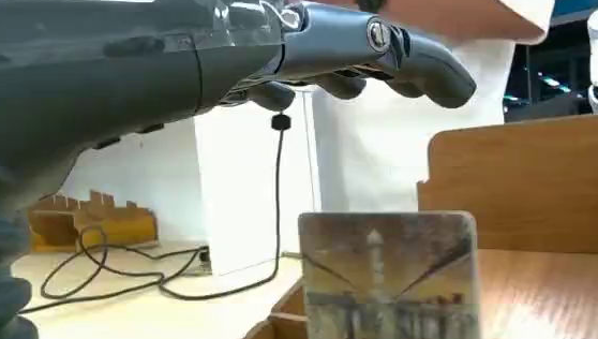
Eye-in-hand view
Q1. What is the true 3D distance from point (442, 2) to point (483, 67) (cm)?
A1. roughly 12.1 cm

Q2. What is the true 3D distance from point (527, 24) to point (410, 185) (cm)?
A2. roughly 26.4 cm

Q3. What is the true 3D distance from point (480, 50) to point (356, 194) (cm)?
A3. roughly 27.7 cm

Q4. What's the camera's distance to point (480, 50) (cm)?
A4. I'd say 65.2 cm.

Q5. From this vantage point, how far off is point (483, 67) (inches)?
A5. 25.8 in or so.

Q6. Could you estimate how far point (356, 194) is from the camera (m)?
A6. Its depth is about 0.727 m.

